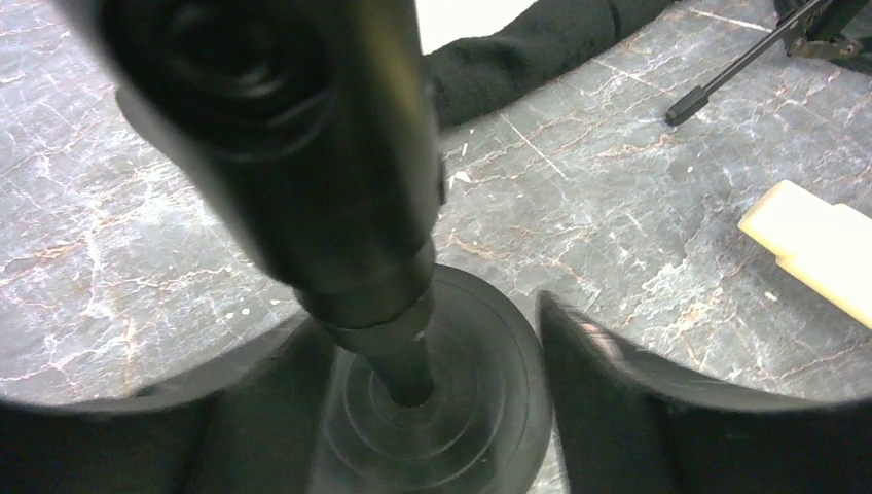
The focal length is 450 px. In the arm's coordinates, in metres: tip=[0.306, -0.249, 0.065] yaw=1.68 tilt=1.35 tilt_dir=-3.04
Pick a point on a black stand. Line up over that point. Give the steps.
Black stand: at (809, 28)
Going straight down, the gripper lands at: (437, 337)
Error right in the image ≈ 0.212 m
Error up in the image ≈ 0.171 m
Image right, in the arm's axes = (cos(yaw), sin(yaw)) = (cos(1.68), sin(1.68)) = (-0.109, 0.994)
Image up, in the arm's axes = (-sin(yaw), cos(yaw)) = (-0.994, -0.109)
Move = error right · image right + error up · image up = 0.212 · (-0.109, 0.994) + 0.171 · (-0.994, -0.109) = (-0.193, 0.192) m
New position = tip + move = (0.306, -0.249) + (-0.193, 0.192) = (0.113, -0.057) m
Length of the move = √((-0.193)² + 0.192²) = 0.272 m
Lined up before moving (within 0.02 m)? 0.272 ≥ 0.02, so no
